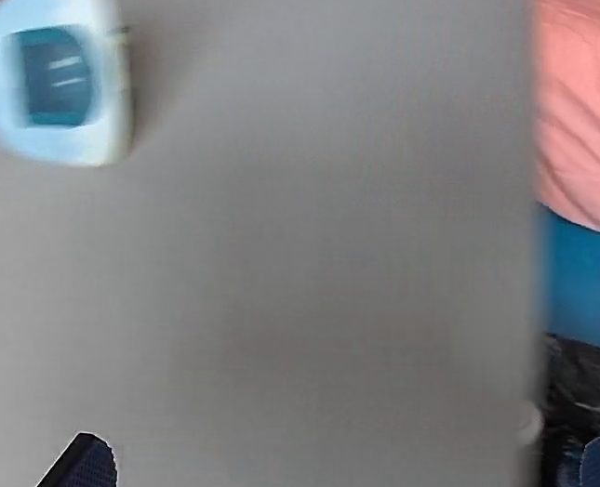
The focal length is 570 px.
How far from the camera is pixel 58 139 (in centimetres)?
23.8

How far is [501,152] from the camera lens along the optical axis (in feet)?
0.691

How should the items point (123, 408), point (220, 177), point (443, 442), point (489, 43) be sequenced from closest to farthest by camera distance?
point (443, 442) → point (123, 408) → point (220, 177) → point (489, 43)

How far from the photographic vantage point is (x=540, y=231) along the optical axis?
188 millimetres

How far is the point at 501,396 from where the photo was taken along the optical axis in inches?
6.16

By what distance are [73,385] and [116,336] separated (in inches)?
0.88

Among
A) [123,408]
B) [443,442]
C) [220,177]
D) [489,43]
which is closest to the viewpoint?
[443,442]

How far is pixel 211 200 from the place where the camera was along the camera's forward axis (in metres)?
0.217

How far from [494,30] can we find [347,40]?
0.072 meters

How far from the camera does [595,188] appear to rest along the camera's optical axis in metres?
0.851

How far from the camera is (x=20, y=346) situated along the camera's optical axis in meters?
0.192

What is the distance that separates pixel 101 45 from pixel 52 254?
0.275 feet

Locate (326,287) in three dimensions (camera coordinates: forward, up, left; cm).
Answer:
(18.7, -1.4, -0.9)

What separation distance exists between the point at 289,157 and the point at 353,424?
0.109 meters

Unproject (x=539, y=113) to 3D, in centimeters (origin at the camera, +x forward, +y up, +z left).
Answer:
(22.1, 5.6, -9.8)

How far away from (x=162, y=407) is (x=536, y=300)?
0.123 m

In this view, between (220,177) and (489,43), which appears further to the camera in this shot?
(489,43)

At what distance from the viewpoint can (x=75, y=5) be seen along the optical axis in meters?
0.202

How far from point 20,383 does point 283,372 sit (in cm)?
9.6

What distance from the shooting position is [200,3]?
309mm

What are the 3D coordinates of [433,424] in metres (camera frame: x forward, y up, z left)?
(0.155, -0.051, -0.038)

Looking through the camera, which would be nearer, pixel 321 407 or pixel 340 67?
pixel 321 407
